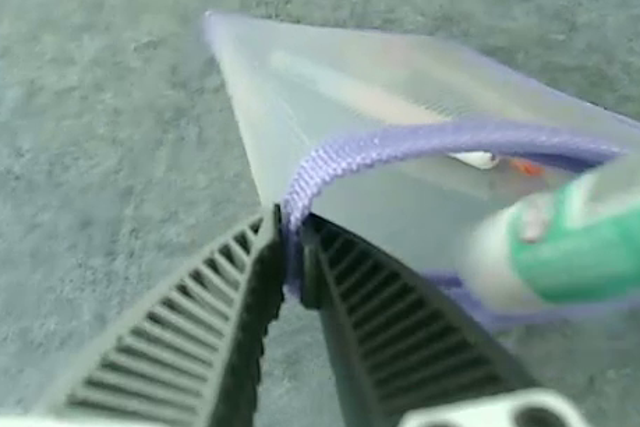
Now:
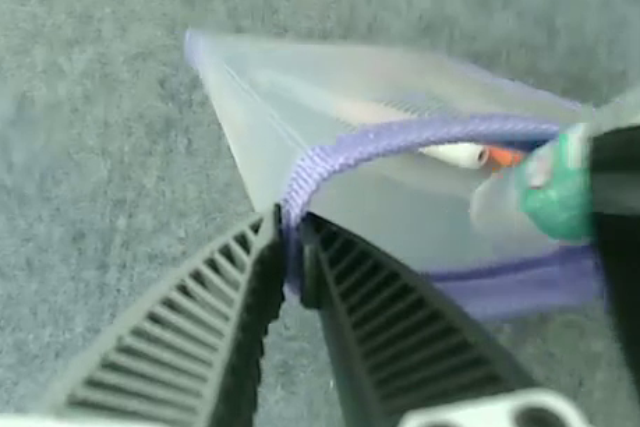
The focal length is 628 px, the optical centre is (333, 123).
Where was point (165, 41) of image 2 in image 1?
[177, 29]
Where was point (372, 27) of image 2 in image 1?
[388, 18]
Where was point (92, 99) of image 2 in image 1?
[103, 87]
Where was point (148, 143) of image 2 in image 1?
[159, 131]
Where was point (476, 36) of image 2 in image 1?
[493, 30]
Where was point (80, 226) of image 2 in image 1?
[89, 214]
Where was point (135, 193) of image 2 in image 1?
[145, 181]
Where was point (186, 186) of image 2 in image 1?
[195, 176]
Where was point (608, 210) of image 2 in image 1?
moved
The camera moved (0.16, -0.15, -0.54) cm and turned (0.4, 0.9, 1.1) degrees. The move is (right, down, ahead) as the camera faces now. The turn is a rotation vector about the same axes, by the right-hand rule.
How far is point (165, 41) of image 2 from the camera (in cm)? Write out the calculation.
Match in image 1: (177, 29)
Lens distortion: small
With the camera's turn undone = (177, 29) rotated by (-0.4, -0.9, -1.1) degrees = (165, 36)
Shift in y = 36 - 41 = -5 px, too small to triangulate
Depth by eye ≈ 32.9 cm
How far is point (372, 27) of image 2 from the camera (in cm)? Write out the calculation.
Match in image 1: (388, 18)
Lens distortion: small
With the camera's turn undone = (388, 18) rotated by (-0.4, -0.9, -1.1) degrees = (376, 22)
Shift in y = 22 - 27 = -5 px, too small to triangulate
Depth by eye ≈ 34.3 cm
